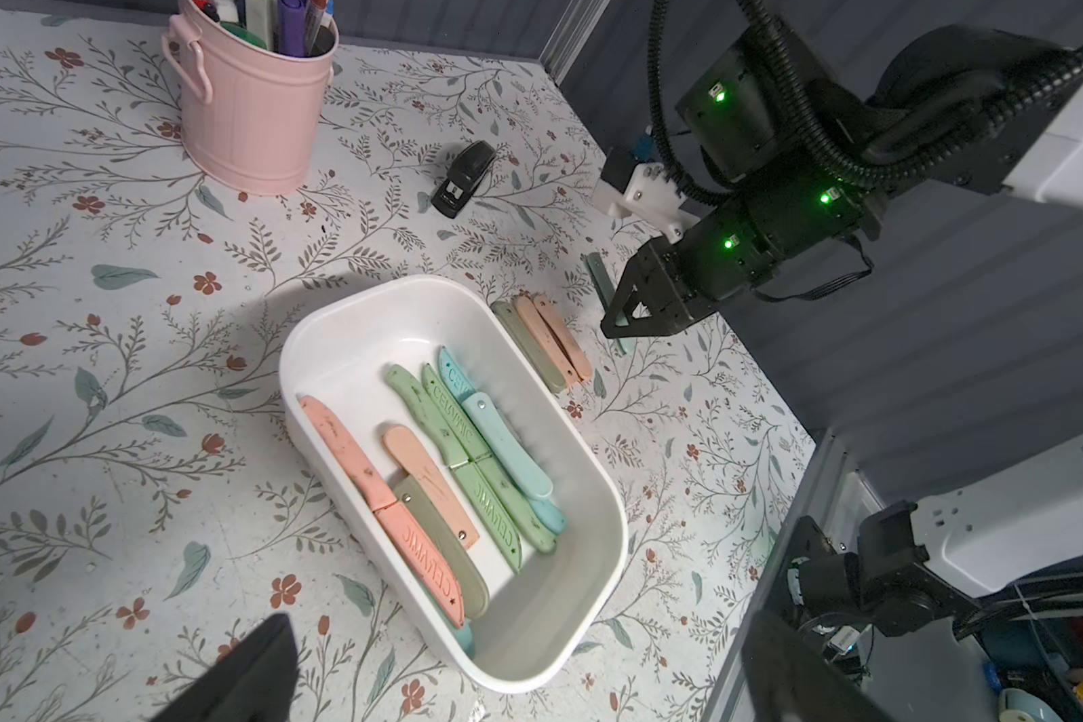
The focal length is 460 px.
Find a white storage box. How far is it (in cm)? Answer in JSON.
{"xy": [411, 315], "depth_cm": 35.8}
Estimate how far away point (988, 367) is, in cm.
56.5
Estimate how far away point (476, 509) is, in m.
0.347
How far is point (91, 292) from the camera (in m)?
0.277
